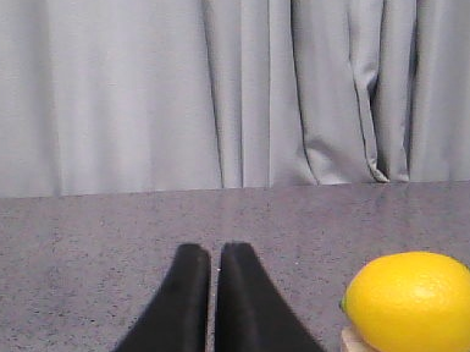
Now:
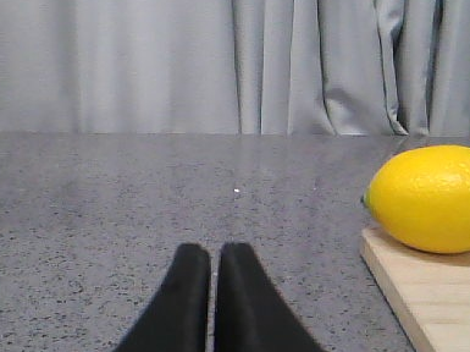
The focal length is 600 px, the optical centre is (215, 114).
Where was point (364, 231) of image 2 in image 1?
[343, 333]
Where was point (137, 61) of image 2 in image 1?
[116, 121]
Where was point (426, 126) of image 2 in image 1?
[406, 173]
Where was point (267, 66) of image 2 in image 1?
[247, 122]
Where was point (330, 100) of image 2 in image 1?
[310, 150]
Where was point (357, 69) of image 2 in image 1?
[335, 121]
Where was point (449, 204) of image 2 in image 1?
[424, 323]
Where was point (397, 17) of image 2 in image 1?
[372, 71]
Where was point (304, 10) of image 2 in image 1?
[280, 67]
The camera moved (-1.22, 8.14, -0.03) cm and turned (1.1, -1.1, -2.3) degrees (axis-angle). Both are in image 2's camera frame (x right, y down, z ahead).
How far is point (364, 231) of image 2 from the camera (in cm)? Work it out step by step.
In image 1: (343, 333)
Lens distortion: small
With the camera's turn undone = (343, 333) rotated by (-1.1, 1.1, 2.3) degrees = (347, 352)
Shift in y = 352 − 231 = 121 px
Pixels from centre = 352 − 114 = 238 px
Depth = (focal length × move down − pixels from centre × move ahead) ÷ shift = (600 × 8.14 − 238 × (-0.03)) ÷ 121 = (4884 − (-7.14)) ÷ 121 = 4891.14 ÷ 121 = 40.4 cm
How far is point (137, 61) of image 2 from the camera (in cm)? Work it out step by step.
In image 1: (116, 121)
Lens distortion: small
With the camera's turn undone = (116, 121) rotated by (-1.1, 1.1, 2.3) degrees = (127, 129)
Shift in y = 129 − 61 = 68 px
Pixels from centre = 129 − 114 = 15 px
Depth = (focal length × move down − pixels from centre × move ahead) ÷ shift = (600 × 8.14 − 15 × (-0.03)) ÷ 68 = (4884 − (-0.45)) ÷ 68 = 4884.45 ÷ 68 = 71.8 cm
